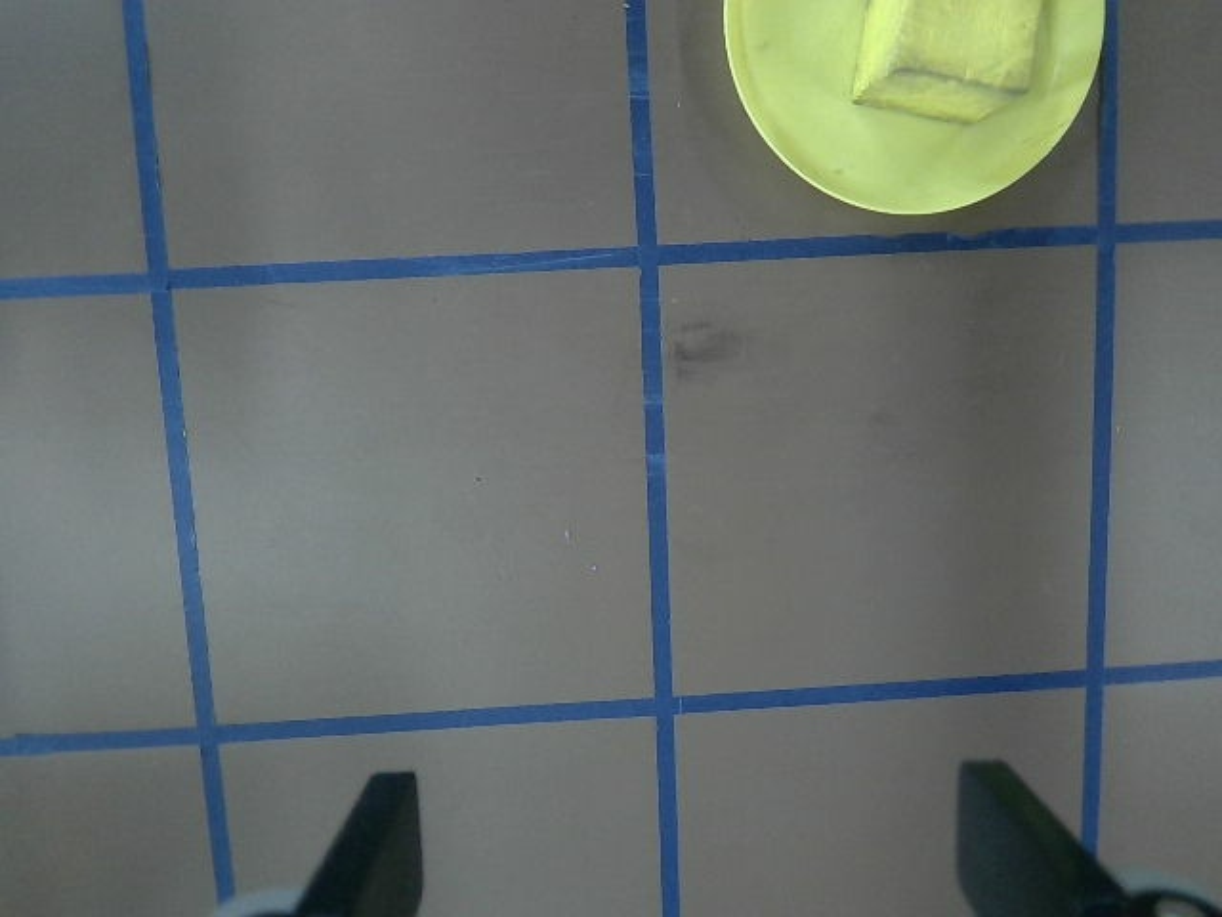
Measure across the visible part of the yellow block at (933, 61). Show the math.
Actual size ≈ 7.7 cm
Opposite edges: (858, 61), (1033, 61)
Size in pixels = 1033 − 858 = 175 px
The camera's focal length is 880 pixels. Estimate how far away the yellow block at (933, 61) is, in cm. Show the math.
Distance from the camera = focal length × actual size / size in pixels = 880 × 7.7 / 175 = 38.7 cm
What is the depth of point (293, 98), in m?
0.43
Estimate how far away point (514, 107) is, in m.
0.43
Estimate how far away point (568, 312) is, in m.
0.45
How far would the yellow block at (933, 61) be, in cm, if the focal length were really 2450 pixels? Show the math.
Distance from the camera = focal length × actual size / size in pixels = 2450 × 7.7 / 175 = 107.8 cm
